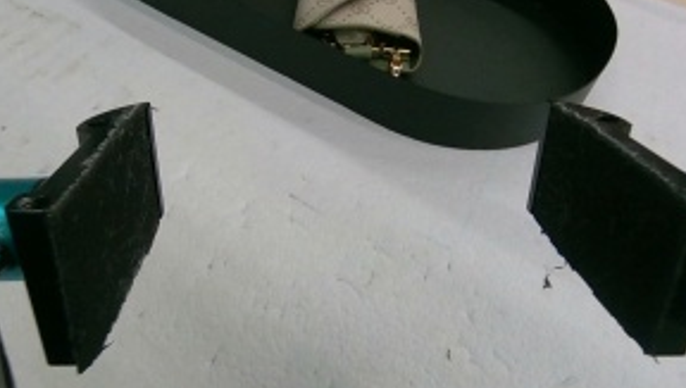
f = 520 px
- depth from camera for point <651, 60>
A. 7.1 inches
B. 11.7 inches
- B
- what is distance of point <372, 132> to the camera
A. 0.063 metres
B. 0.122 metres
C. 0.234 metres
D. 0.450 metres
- C
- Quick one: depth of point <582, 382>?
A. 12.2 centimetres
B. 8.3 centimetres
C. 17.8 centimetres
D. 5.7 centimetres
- C
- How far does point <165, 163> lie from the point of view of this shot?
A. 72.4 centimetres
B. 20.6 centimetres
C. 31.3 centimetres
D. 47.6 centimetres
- B
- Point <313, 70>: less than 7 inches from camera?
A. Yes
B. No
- B
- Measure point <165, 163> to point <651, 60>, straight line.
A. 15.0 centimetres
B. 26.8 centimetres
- B
